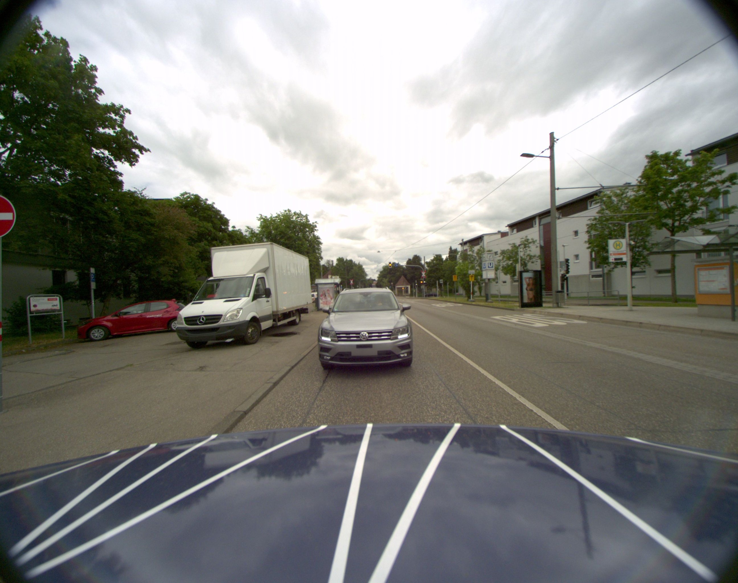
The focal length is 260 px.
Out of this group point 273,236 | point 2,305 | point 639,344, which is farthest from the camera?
point 273,236

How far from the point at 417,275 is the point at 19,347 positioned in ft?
236

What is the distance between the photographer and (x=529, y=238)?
3593cm

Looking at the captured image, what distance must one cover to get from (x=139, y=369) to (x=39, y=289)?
1612 centimetres

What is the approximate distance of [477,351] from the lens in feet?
22.5

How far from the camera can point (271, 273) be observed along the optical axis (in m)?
9.33

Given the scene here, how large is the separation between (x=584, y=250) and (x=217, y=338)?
116 ft

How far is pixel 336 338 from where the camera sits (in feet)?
14.8

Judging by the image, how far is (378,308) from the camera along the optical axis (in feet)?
21.7

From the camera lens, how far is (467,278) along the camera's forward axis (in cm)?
2621

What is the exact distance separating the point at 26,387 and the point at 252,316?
4390 millimetres

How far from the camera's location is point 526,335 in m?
8.95

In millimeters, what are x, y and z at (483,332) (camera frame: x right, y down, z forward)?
(4296, 1439, 9833)

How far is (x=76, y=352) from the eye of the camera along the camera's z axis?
8.66 metres

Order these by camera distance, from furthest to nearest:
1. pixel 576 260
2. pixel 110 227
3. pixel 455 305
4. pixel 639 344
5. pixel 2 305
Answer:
1. pixel 576 260
2. pixel 455 305
3. pixel 2 305
4. pixel 110 227
5. pixel 639 344

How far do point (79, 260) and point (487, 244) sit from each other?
49295 mm

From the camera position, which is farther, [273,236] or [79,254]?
[273,236]

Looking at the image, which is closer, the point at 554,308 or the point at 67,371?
the point at 67,371

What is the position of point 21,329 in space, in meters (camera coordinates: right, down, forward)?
(-15.92, 1.62, 11.83)

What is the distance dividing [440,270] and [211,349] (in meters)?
60.4

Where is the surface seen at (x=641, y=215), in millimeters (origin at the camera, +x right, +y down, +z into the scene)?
(18083, -5297, 17308)

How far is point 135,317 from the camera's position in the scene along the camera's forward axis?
35.7 feet

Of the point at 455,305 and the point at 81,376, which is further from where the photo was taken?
the point at 455,305
